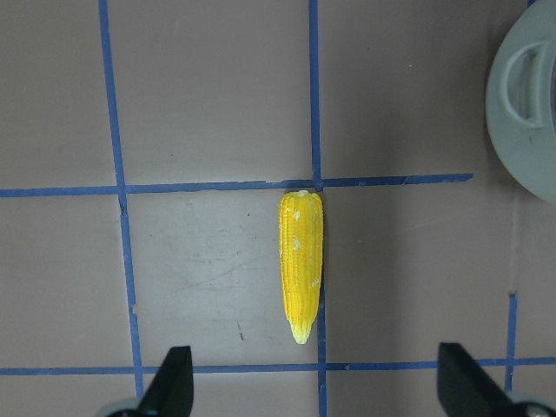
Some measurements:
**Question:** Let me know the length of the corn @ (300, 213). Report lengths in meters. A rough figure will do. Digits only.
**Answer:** 0.18

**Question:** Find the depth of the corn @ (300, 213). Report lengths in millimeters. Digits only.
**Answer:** 435

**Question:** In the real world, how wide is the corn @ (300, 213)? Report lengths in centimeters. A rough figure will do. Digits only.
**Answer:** 5

